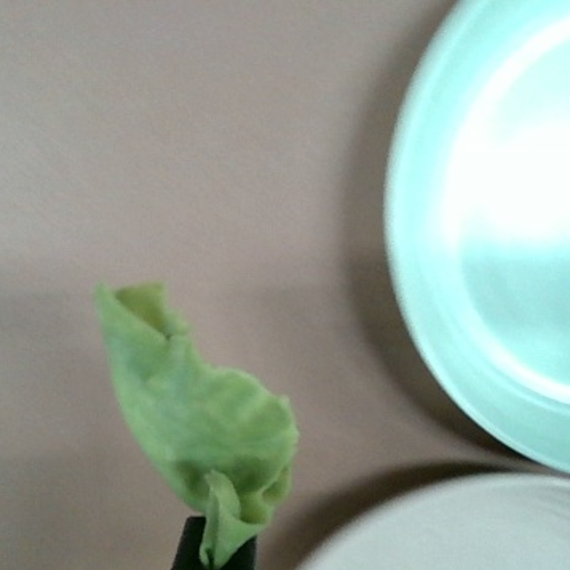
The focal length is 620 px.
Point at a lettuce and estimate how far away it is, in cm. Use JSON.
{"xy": [198, 415], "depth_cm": 14.9}
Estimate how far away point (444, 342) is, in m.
0.22
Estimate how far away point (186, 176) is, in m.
0.22
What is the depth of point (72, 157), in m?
0.22
